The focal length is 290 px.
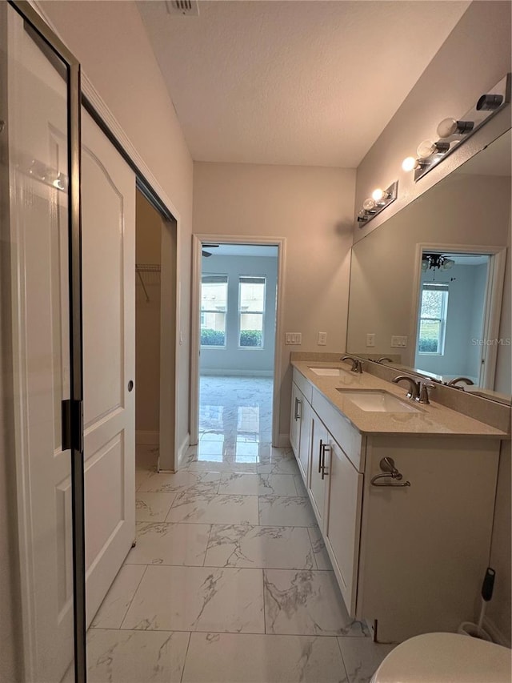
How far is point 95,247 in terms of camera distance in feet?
3.94

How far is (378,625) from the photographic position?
1.19 meters

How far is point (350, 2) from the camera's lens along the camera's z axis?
1.39m

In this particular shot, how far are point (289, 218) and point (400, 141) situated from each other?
109 cm

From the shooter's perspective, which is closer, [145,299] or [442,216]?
[442,216]

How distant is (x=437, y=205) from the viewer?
1.63 meters

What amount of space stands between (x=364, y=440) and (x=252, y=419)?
9.76 ft

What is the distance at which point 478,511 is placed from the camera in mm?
1132

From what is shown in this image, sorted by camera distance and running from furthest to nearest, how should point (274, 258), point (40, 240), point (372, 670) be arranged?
point (274, 258)
point (372, 670)
point (40, 240)

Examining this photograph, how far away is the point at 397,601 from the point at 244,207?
9.68 ft

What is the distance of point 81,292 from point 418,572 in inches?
63.1

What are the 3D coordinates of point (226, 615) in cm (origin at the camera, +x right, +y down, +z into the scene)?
(-13, 122, 130)

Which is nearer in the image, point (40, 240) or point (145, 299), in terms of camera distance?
point (40, 240)

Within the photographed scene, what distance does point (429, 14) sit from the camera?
1.41 metres

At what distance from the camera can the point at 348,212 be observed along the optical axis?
9.41 feet

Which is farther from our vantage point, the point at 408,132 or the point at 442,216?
the point at 408,132

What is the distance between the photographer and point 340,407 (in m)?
1.38

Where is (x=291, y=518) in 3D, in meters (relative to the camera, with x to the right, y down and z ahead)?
(0.24, 1.19, 1.96)

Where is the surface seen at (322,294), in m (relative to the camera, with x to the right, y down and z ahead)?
(0.66, -0.47, 2.92)

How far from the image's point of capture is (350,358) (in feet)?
9.04

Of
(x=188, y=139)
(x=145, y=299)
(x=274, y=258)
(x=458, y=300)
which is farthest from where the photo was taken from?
(x=274, y=258)

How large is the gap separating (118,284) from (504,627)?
6.92ft

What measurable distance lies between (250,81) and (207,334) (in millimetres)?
5455
